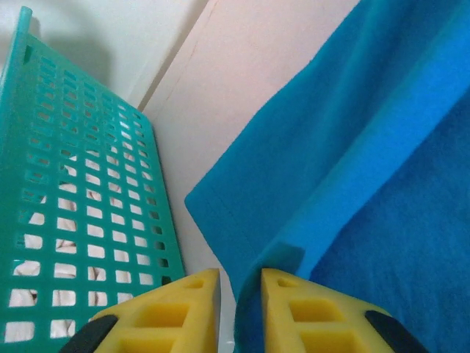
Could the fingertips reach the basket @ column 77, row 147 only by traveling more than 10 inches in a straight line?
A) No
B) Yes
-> A)
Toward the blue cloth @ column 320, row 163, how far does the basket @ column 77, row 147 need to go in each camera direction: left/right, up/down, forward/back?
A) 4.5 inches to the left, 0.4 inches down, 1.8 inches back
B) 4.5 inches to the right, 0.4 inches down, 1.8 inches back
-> B)
